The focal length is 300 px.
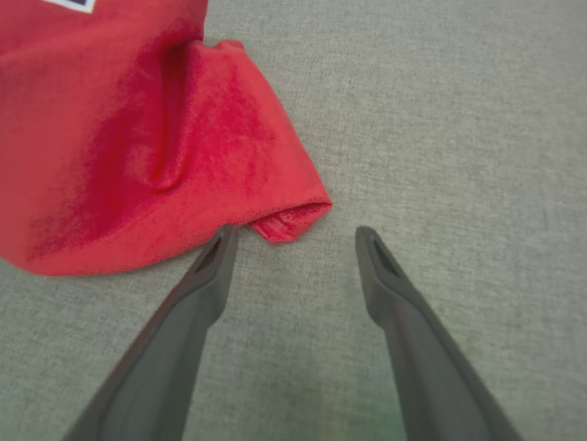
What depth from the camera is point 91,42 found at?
99 millimetres

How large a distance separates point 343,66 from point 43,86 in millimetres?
135

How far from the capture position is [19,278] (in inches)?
4.94

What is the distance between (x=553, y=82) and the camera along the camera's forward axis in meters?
0.149

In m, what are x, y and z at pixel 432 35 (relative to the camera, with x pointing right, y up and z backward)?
(0.082, 0.110, -0.171)

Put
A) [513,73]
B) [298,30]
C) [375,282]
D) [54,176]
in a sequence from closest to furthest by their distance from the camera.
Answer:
[375,282] < [54,176] < [513,73] < [298,30]

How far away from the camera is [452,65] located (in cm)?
15.8

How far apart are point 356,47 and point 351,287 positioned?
5.44 inches

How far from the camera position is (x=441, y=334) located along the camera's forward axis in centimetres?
6.6

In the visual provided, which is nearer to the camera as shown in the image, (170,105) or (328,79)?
(170,105)

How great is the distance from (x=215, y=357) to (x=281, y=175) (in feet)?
0.231

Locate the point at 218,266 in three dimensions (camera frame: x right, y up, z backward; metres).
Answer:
(-0.022, -0.013, -0.087)

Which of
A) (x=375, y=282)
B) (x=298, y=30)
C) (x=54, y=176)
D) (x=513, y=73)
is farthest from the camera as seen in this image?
(x=298, y=30)

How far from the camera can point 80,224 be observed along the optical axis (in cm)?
11.3

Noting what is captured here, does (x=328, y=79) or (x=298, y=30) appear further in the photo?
(x=298, y=30)

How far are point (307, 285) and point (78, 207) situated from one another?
0.294ft

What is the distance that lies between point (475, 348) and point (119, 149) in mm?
147

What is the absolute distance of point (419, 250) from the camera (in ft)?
0.378

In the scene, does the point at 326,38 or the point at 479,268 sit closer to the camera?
the point at 479,268

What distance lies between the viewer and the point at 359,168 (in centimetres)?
13.2

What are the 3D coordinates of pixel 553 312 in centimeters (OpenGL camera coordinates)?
(9.4, -3.3, -10.3)

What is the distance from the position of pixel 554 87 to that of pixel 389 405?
0.175m

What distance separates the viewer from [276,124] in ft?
0.402
